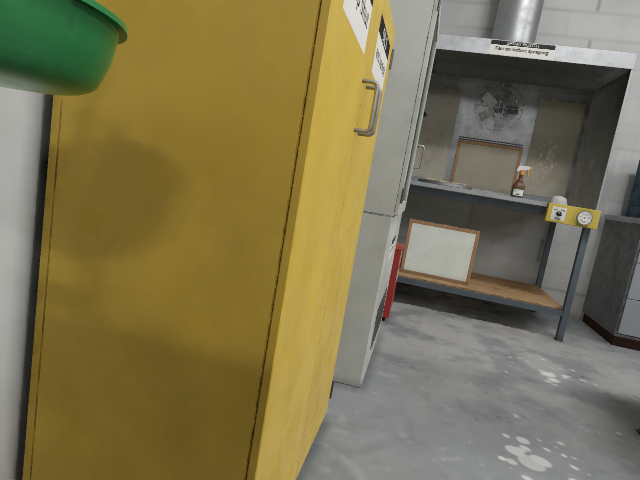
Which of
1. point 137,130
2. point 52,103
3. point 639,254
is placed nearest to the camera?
point 137,130

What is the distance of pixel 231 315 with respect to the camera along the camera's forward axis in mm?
754

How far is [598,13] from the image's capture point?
11.725ft

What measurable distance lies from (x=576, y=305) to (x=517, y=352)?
1.516 meters

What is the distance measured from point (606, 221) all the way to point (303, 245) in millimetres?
3694

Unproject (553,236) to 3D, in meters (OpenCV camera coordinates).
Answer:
(1.955, -0.029, 3.810)

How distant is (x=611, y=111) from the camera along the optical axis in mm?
3047

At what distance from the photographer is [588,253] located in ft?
12.347

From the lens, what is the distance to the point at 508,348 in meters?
2.730

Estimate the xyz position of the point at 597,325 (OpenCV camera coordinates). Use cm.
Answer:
(212.2, 65.4, 348.0)

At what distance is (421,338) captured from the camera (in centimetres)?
264.3

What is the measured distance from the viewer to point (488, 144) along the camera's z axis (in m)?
3.650

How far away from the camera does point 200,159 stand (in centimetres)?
73.8

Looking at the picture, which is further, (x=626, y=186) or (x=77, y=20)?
(x=626, y=186)

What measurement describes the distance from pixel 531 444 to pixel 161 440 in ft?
4.608

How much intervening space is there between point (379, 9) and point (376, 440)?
4.223 feet

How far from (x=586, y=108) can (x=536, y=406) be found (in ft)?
8.448

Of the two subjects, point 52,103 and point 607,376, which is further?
point 607,376

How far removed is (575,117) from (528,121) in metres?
0.338

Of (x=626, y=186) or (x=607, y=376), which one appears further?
(x=626, y=186)

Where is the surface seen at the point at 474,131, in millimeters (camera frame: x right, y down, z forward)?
(1262, -886, 3717)

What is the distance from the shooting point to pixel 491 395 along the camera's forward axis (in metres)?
2.021

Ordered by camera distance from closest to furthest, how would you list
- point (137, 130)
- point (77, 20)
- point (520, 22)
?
1. point (77, 20)
2. point (137, 130)
3. point (520, 22)
